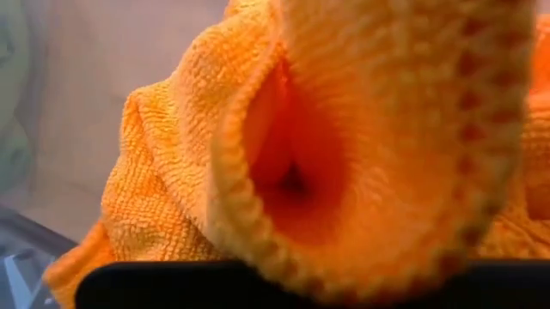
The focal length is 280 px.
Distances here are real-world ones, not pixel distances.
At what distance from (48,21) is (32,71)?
42 mm

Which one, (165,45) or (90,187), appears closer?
(165,45)

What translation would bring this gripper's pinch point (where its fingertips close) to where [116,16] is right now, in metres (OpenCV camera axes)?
(-0.119, -0.110, 0.074)

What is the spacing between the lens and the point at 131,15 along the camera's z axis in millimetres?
179

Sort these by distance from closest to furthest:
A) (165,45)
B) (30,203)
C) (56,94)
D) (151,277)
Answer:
(151,277)
(165,45)
(56,94)
(30,203)

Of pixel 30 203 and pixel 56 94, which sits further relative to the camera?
pixel 30 203

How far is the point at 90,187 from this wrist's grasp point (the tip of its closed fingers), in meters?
0.184

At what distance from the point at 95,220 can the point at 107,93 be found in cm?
9.7

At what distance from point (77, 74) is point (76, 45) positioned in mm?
20

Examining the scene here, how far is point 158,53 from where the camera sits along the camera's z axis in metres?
0.177

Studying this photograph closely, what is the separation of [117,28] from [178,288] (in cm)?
20.3

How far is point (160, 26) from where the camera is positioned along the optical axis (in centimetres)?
17.4

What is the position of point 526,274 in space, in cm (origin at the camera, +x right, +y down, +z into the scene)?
(3.1, 1.5, 3.5)

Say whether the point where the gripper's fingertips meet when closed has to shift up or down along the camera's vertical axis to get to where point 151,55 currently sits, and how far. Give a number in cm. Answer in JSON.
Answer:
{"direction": "up", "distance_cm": 8.3}

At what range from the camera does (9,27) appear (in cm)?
19.8

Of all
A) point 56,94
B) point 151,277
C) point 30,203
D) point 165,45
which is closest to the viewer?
point 151,277

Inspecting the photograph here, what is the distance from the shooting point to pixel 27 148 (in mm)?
225

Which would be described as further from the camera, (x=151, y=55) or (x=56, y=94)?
(x=56, y=94)

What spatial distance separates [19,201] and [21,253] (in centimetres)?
4.9

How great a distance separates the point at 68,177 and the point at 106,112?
0.066m

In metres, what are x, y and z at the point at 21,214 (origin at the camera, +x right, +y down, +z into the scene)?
(-0.223, 0.051, 0.238)

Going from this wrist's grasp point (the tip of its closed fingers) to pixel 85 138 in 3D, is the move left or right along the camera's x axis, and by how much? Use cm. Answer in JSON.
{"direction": "left", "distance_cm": 15.5}

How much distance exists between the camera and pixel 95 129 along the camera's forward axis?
201 mm

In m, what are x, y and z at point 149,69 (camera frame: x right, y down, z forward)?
(-0.085, -0.056, 0.181)

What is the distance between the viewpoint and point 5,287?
25.7cm

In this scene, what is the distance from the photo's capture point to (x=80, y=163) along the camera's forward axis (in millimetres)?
210

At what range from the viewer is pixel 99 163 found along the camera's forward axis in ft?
0.670
